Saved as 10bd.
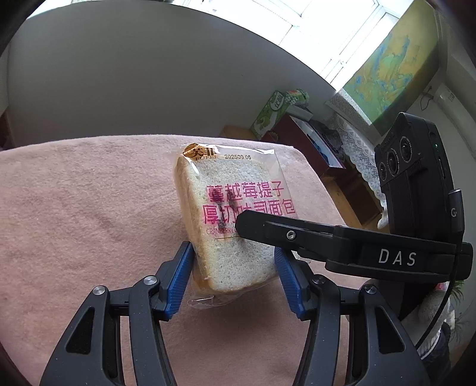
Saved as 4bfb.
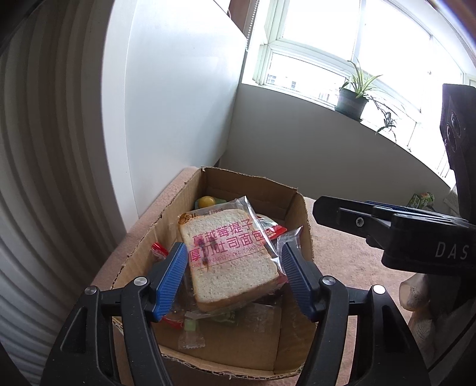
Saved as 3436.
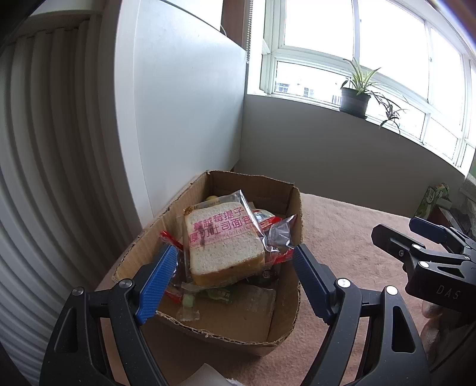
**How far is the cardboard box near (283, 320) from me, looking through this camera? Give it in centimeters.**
13.6 cm.

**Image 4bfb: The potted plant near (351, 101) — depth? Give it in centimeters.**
58.0 cm.

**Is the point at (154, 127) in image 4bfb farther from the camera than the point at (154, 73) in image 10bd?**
No.

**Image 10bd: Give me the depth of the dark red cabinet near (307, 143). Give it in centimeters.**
63.0 cm.

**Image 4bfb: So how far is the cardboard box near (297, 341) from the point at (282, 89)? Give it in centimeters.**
153.0 cm.

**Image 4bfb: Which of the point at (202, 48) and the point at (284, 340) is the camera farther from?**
The point at (202, 48).

